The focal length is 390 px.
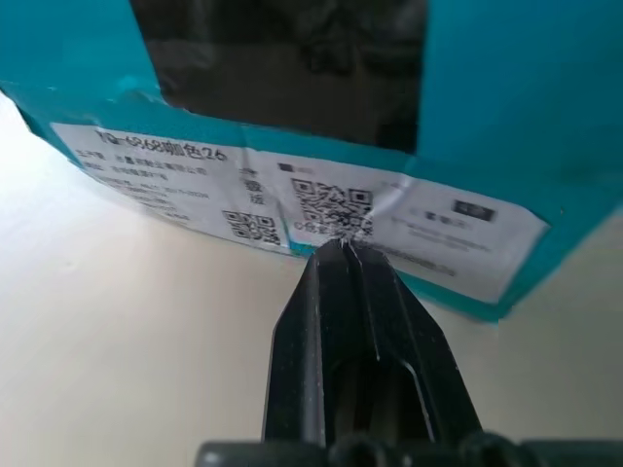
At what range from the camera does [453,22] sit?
0.06m

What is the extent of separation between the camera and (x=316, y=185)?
84 mm

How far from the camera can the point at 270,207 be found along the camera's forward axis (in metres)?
0.10

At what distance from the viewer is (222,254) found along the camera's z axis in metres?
0.13

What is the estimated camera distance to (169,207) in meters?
0.12

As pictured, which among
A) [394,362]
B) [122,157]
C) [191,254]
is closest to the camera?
[394,362]

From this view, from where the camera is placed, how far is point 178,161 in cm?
9.5

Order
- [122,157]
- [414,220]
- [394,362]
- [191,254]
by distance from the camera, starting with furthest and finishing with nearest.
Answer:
[191,254] → [122,157] → [414,220] → [394,362]

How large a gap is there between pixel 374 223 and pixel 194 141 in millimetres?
44

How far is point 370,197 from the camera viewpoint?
7.9 cm

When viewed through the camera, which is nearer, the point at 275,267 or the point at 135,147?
the point at 135,147

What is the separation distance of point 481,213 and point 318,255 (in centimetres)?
3.3

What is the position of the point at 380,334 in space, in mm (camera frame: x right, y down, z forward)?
(11, 16, 63)

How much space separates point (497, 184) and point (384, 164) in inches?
0.79

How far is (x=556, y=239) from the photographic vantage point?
6.9 cm

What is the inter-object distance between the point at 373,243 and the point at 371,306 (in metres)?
0.03

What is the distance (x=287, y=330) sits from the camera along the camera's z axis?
0.221 feet

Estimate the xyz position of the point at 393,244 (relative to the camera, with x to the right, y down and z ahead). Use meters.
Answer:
(0.019, 0.002, 0.090)

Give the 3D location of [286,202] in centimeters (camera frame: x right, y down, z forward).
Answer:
(-0.6, -0.8, 9.3)

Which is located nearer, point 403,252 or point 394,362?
point 394,362

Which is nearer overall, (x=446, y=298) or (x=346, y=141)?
(x=346, y=141)

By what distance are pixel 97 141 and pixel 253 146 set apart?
0.05 m

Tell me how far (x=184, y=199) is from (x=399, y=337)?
0.08 meters
